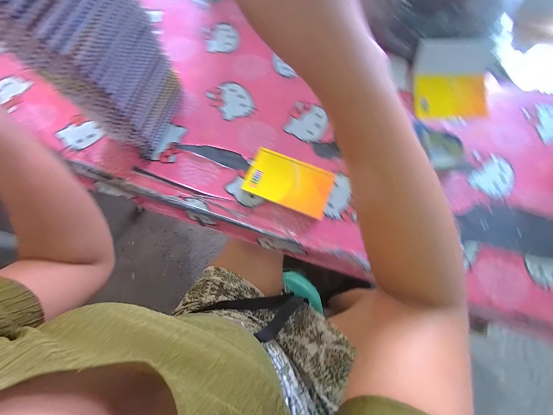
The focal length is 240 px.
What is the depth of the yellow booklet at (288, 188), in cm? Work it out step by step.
Opposite edges: (249, 167), (329, 197)
True span ≈ 13.6 cm
Apparent span = sqrt((329 - 249)^2 + (197 - 167)^2) = 85 px
Depth = focal length * true span / apparent span = 240 * 13.6 / 85 = 38.4 cm
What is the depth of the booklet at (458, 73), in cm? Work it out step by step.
Opposite edges: (413, 61), (492, 61)
True span ≈ 14.3 cm
Apparent span = 492 - 413 = 79 px
Depth = focal length * true span / apparent span = 240 * 14.3 / 79 = 43.4 cm
